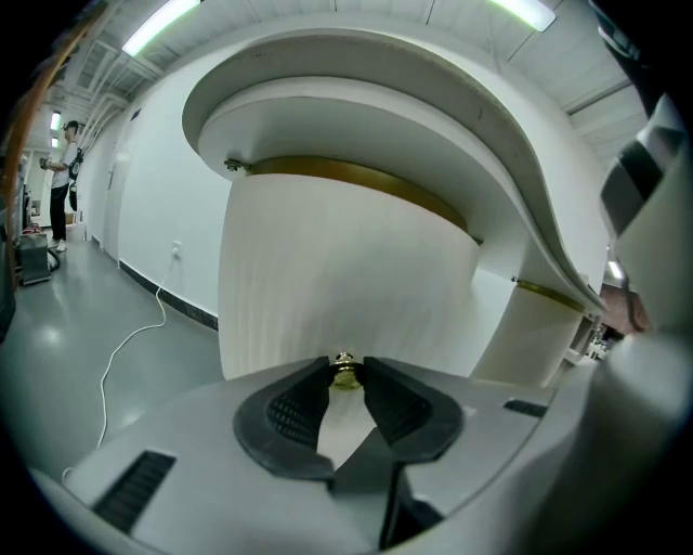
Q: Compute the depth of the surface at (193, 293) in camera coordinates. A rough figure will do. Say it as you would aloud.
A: eighty centimetres
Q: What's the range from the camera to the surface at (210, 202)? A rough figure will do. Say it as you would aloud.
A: seventy centimetres
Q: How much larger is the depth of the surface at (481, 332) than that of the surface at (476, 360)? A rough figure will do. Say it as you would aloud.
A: eight centimetres
